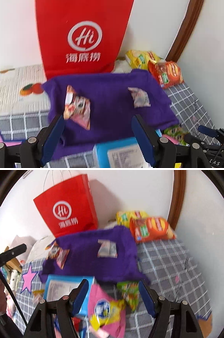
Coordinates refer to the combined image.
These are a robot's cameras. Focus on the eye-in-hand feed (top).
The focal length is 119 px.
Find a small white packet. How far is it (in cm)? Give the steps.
Location: (138, 97)
Edge pixels: (136, 87), (143, 107)
Span in pixels = sqrt((143 - 136)^2 + (107 - 87)^2) = 21 px
Actual span: about 6.2 cm
Depth = focal length * actual span / span in pixels = 119 * 6.2 / 21 = 35.1 cm
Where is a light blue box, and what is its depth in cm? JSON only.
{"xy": [123, 162], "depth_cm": 18.1}
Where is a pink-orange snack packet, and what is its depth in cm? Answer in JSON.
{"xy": [77, 106], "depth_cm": 24.3}
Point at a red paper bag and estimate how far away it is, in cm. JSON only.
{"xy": [83, 32], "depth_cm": 25.4}
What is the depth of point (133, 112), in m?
0.321
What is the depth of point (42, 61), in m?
0.286
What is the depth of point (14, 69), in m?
0.361
